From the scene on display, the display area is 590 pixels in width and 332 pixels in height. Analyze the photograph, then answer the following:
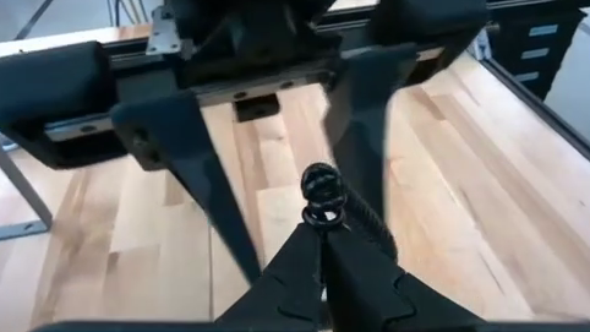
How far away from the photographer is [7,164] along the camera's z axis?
0.307 metres

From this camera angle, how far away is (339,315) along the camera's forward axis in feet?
0.281

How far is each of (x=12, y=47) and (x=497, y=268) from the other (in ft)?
2.476

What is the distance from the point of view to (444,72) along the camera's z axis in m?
0.514

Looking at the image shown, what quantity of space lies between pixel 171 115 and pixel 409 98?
39.3cm

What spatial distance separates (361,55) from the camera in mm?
145

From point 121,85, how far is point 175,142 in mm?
27

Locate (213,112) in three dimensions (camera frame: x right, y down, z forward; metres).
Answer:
(-0.099, -0.065, 0.479)

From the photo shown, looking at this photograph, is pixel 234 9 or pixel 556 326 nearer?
pixel 556 326

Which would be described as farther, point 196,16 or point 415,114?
point 415,114

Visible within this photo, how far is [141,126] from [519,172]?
0.356 m

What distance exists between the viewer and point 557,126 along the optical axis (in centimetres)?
41.7

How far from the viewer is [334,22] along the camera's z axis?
0.606 m

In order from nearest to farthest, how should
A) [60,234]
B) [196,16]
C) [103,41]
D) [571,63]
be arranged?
[196,16], [60,234], [103,41], [571,63]

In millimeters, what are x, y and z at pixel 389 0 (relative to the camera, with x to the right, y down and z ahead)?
(36, -63, 152)

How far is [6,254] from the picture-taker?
1.108 ft

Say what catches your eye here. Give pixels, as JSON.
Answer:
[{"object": "twisted black band", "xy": [320, 206]}]

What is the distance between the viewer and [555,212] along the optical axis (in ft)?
1.092
